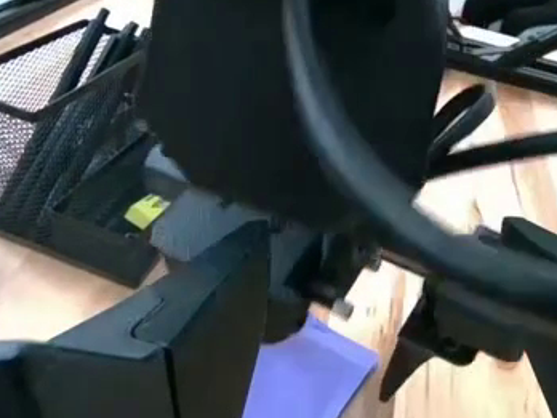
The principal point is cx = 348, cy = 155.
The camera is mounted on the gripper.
Assuming camera axes x forward, y left, z up, what's the position vector of the purple notepad with respect to the gripper fingertips, in metres? Answer: (0.175, 0.028, -0.098)
